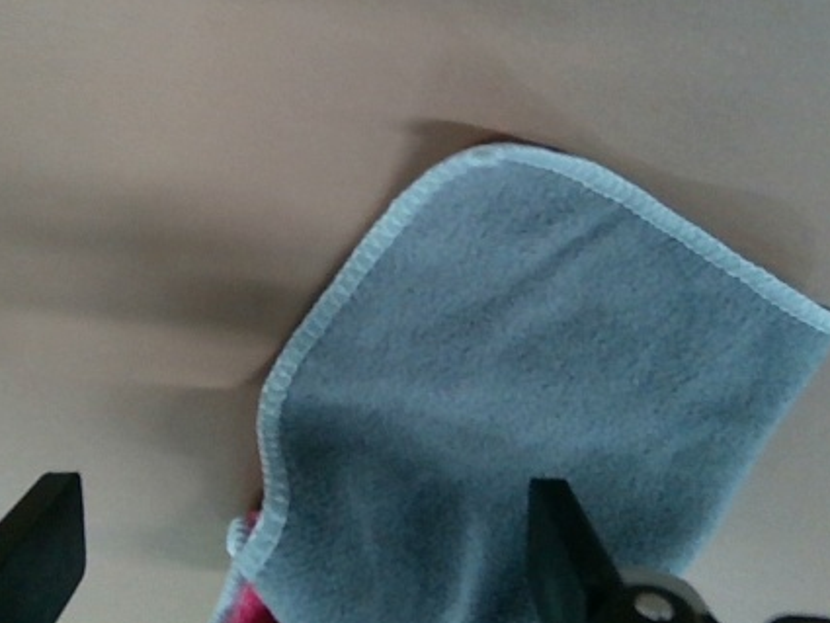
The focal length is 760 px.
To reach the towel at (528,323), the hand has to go right.
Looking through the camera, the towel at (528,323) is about 20.3 cm away.
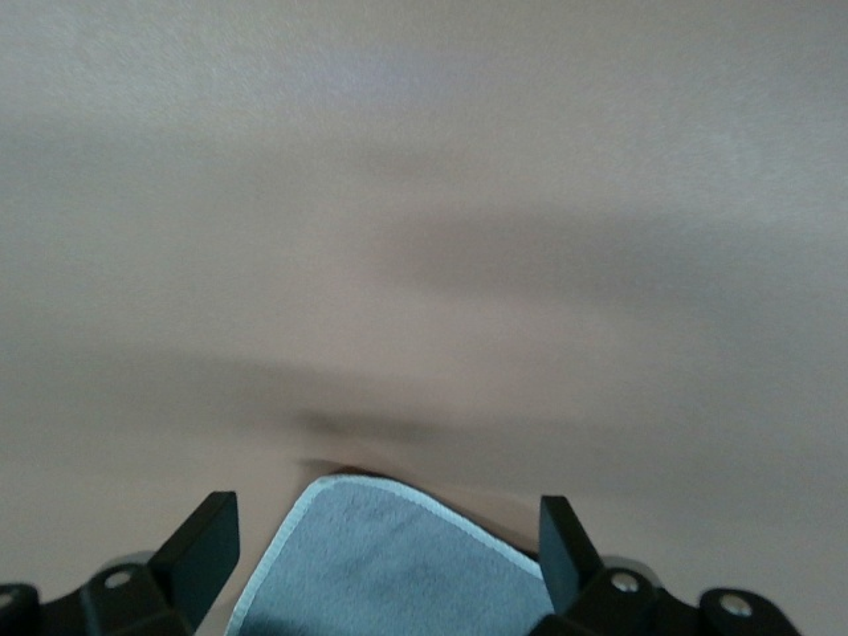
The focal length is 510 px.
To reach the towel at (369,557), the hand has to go left.
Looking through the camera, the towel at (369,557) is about 23.7 cm away.
